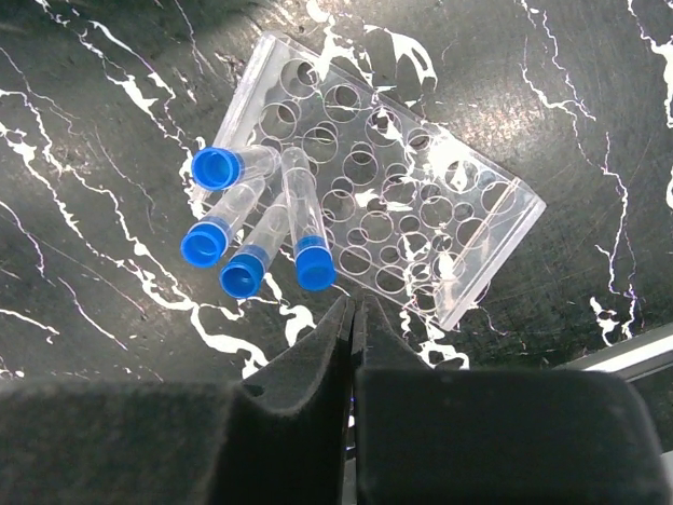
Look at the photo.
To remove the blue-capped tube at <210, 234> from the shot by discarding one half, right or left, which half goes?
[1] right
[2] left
[2] left
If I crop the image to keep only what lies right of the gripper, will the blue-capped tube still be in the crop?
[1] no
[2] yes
[1] no
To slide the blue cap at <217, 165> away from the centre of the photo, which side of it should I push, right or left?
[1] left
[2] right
[2] right
